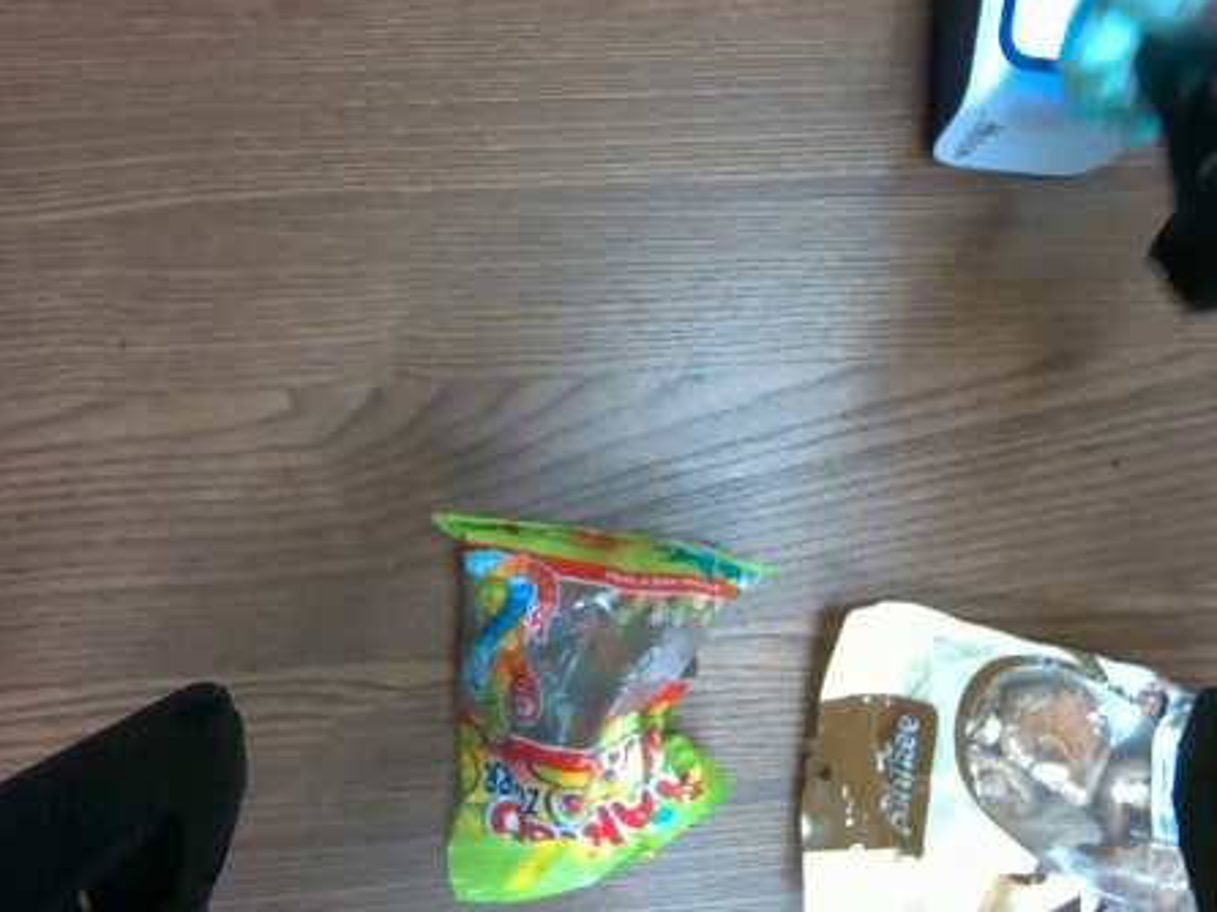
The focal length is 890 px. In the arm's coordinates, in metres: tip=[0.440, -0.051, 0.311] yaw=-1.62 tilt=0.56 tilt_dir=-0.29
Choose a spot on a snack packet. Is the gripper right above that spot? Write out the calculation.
Snack packet: at (593, 607)
Where the gripper would land: (595, 555)
Gap right in the image ≈ -0.001 m
Gap up in the image ≈ -0.020 m
Image right, in the arm's axes = (cos(yaw), sin(yaw)) = (cos(-1.62), sin(-1.62)) = (-0.049, -0.999)
Image up, in the arm's axes = (-sin(yaw), cos(yaw)) = (0.999, -0.049)
Move = gap right × image right + gap up × image up = -0.001 × (-0.049, -0.999) + (-0.020) × (0.999, -0.049) = (-0.020, 0.002) m
Goal = tip + move = (0.440, -0.051) + (-0.020, 0.002) = (0.420, -0.049) m
Distance to move = √((-0.020)² + 0.002²) = 0.02010 m
Lined up (within 0.02 m)? 0.02010 ≥ 0.02, so no
